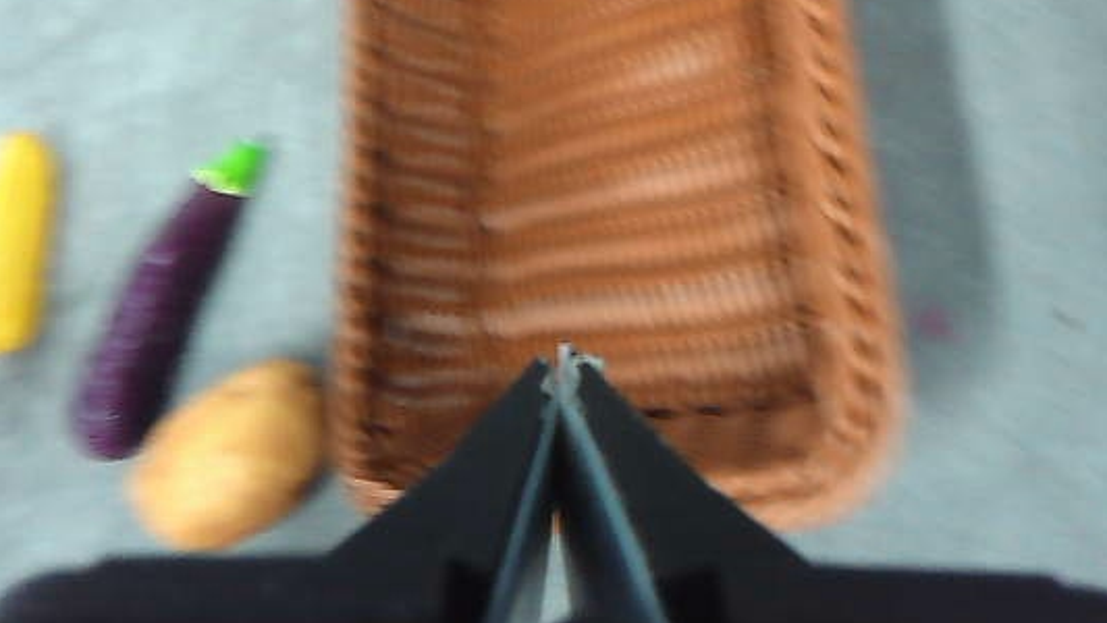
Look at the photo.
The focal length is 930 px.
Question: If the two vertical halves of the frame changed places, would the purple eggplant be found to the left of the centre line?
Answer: no

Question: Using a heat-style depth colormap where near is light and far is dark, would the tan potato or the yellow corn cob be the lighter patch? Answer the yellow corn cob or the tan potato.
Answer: the tan potato

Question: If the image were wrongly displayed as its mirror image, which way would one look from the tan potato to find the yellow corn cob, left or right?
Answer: right

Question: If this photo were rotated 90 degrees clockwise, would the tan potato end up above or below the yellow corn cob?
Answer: below

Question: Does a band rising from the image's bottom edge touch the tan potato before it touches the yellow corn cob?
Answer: yes

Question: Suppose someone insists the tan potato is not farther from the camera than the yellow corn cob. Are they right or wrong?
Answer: right

